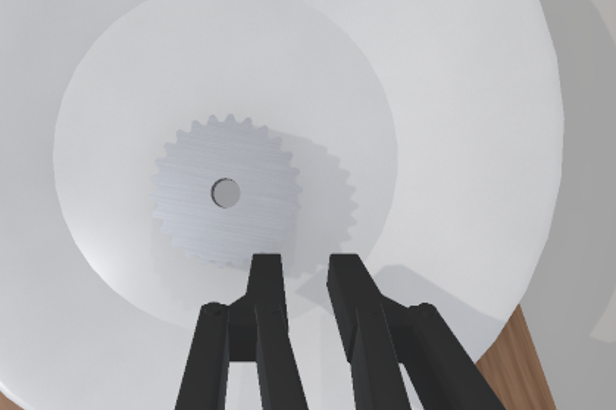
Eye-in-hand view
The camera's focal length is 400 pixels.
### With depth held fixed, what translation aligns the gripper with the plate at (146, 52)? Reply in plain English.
Adjust 5.7 cm to the left and 6.7 cm up.

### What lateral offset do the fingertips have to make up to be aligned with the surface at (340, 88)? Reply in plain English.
1.3 cm to the right or so.

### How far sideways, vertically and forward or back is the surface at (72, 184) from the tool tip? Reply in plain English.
Move 8.5 cm to the left, 2.4 cm up and 2.1 cm forward.

